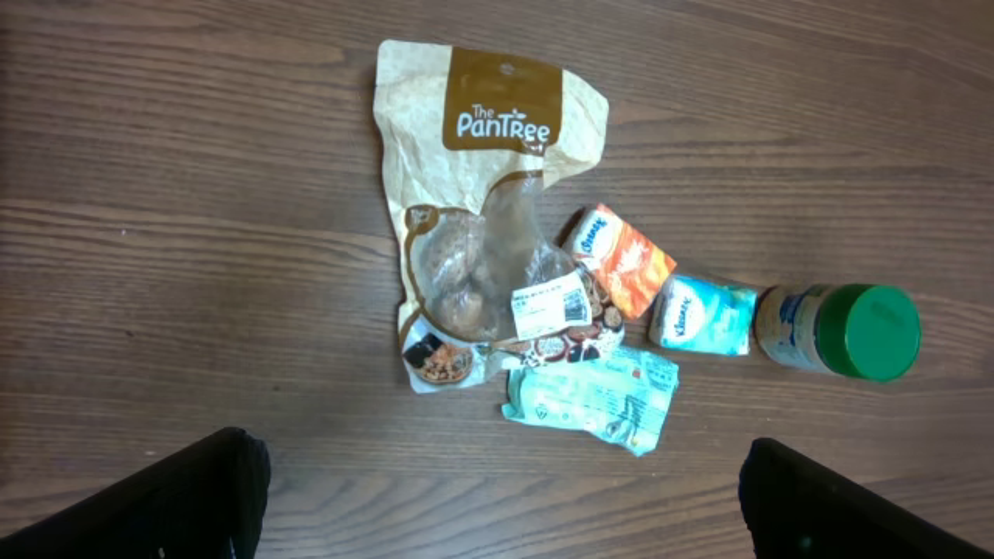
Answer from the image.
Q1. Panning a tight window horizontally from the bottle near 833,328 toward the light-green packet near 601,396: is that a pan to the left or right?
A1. left

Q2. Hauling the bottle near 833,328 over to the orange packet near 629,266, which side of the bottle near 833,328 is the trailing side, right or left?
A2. right

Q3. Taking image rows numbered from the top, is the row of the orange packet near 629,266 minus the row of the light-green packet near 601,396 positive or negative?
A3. negative

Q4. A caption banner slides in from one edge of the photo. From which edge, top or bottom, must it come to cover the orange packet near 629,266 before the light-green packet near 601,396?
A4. top

